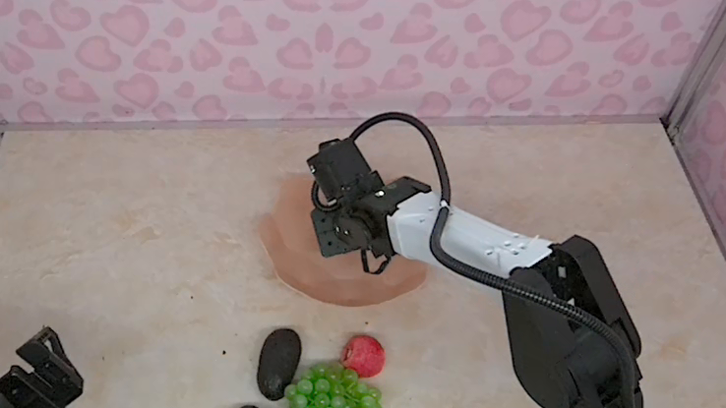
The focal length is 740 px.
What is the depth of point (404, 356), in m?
0.960
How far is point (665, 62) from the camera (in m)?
1.183
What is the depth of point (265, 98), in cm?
123.6
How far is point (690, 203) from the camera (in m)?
1.134
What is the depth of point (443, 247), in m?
0.707
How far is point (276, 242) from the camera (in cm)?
104.6
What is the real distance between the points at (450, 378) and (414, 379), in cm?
4.7
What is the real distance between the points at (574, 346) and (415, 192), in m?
0.239
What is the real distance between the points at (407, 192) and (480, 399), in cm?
32.0
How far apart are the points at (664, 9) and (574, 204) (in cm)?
32.2
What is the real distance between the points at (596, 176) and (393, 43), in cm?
38.9
